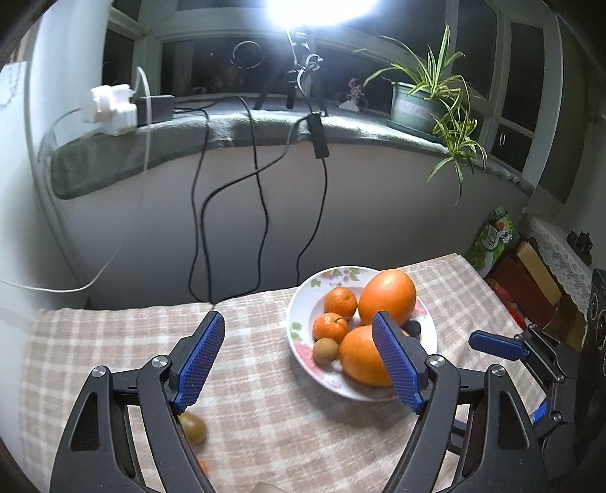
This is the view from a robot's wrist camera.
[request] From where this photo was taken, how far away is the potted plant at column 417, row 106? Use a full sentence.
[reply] Along the camera's viewing axis, the potted plant at column 417, row 106 is 15.0 in out.
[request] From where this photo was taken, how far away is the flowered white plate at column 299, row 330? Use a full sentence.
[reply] Along the camera's viewing axis, the flowered white plate at column 299, row 330 is 9.1 in out.
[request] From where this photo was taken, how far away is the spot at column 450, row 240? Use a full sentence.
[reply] Along the camera's viewing axis, the spot at column 450, row 240 is 24.3 in out.
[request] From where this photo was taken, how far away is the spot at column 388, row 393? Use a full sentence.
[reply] Along the camera's viewing axis, the spot at column 388, row 393 is 7.0 in out.
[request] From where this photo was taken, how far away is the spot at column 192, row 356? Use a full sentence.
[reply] Along the camera's viewing axis, the spot at column 192, row 356 is 3.1 in out.
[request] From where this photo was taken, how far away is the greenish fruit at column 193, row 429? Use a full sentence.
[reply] Along the camera's viewing axis, the greenish fruit at column 193, row 429 is 5.4 in out.
